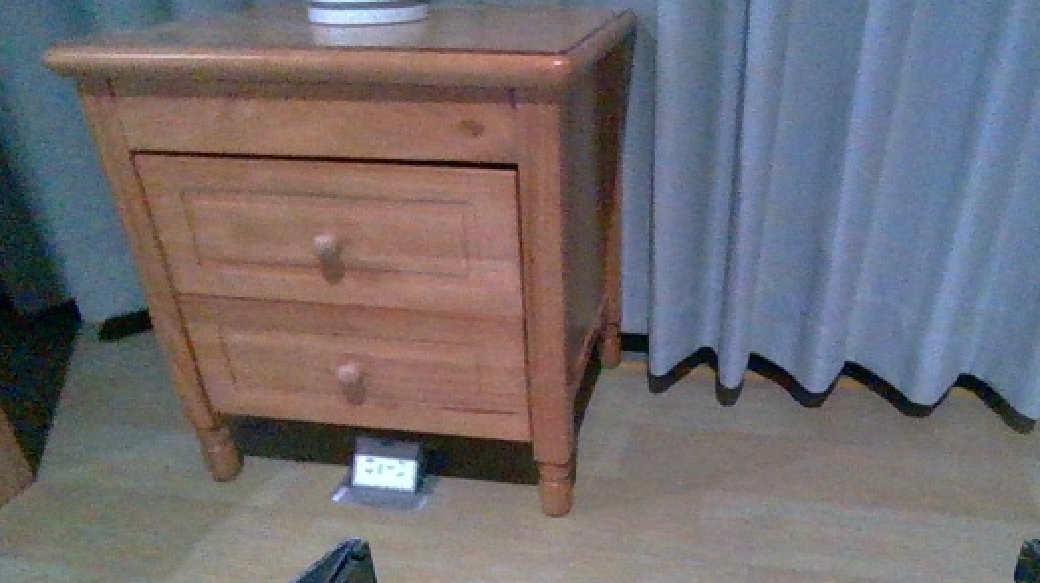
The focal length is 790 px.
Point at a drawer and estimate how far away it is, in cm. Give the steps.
Pixel: (257, 229)
Opposite edges: (324, 303), (332, 160)
Size in pixels = sqrt((332 - 324)^2 + (303 - 160)^2) = 143 px
Physical size ≈ 14.0 cm
Depth = focal length * physical size / size in pixels = 790 * 14.0 / 143 = 77.3 cm
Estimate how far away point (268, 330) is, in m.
0.800
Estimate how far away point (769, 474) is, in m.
1.007
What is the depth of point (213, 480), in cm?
97.8
